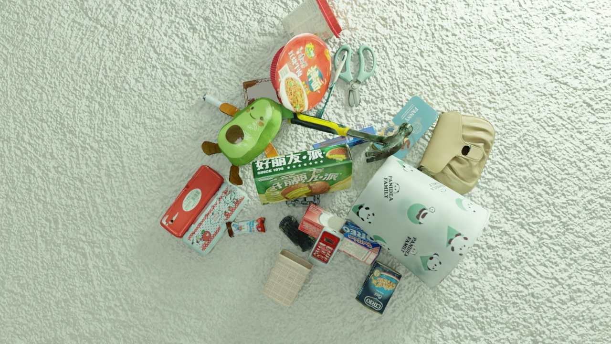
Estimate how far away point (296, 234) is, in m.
1.11
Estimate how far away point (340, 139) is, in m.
1.10
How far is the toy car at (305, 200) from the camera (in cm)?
113.3
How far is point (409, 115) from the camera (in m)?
1.08
